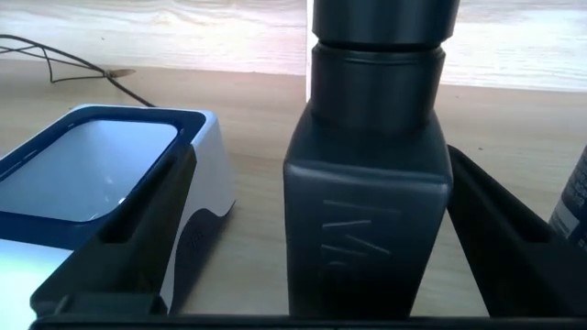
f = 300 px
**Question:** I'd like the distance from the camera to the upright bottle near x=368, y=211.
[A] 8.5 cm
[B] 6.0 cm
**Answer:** [B]

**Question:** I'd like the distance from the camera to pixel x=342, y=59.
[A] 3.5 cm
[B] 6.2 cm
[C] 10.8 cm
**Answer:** [B]

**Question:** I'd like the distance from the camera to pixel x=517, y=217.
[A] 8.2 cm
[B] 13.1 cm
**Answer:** [A]

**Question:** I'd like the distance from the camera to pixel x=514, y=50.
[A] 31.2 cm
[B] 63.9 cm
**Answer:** [A]

